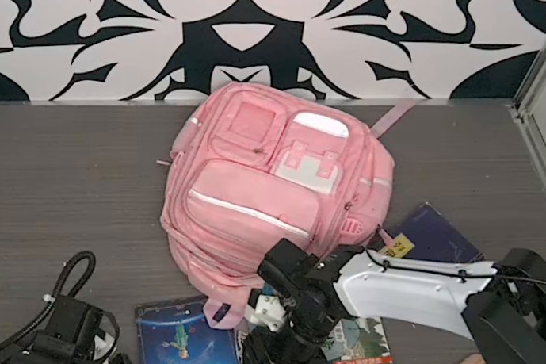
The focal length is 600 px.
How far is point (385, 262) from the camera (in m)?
0.631
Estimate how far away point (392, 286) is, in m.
0.606
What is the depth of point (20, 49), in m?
1.182
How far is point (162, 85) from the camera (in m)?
1.260
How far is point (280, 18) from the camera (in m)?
1.140
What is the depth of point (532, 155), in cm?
120.1
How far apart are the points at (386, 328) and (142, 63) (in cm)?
67.6
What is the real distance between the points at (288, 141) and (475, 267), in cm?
58.1
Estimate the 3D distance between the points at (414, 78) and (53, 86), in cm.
75.7
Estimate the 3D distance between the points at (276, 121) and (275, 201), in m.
0.184
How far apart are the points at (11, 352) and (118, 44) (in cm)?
69.1
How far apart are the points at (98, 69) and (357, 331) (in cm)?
71.5
